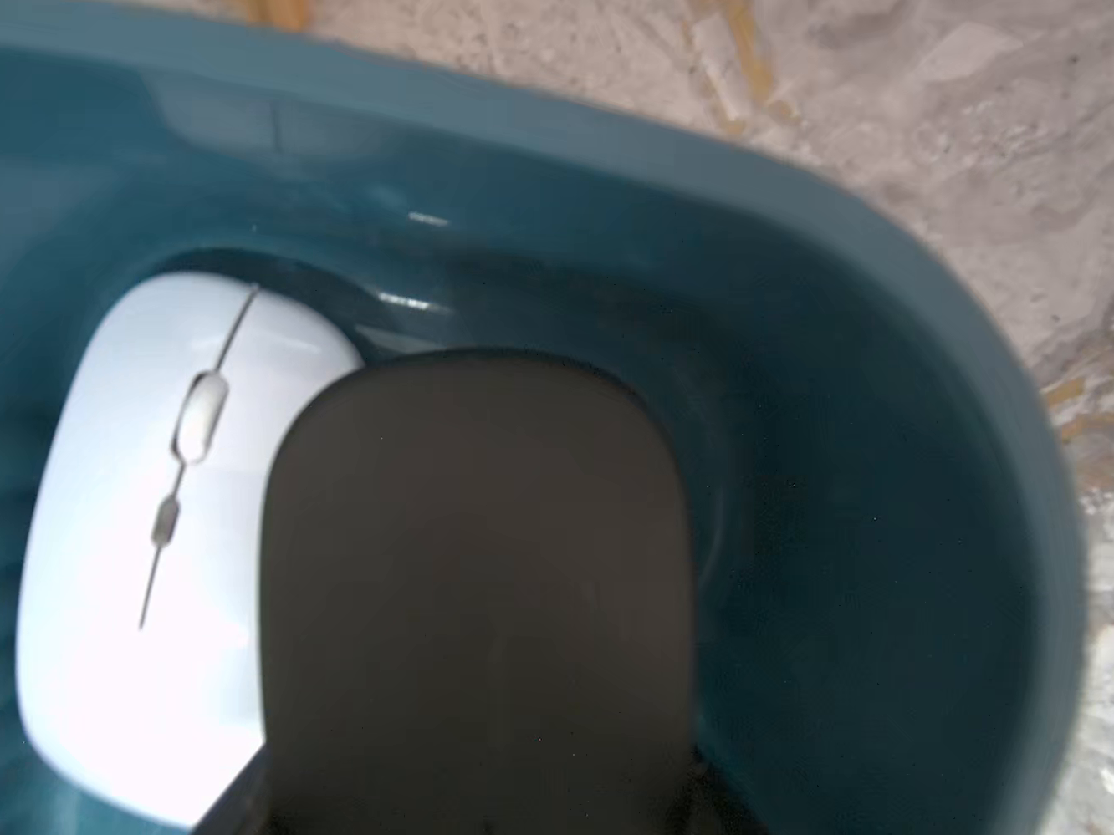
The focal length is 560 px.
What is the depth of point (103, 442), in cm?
9.7
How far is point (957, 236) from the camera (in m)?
0.112
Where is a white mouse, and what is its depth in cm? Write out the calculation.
Position in the image: (209, 359)
Opposite edges: (104, 798), (236, 282)
Span in pixels = √((236 − 104)² + (798 − 282)²) = 533 px
Actual span ≈ 9.4 cm
Depth = focal length × actual span ÷ span in pixels = 560 × 9.4 ÷ 533 = 9.9 cm
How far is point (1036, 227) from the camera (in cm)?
11.1
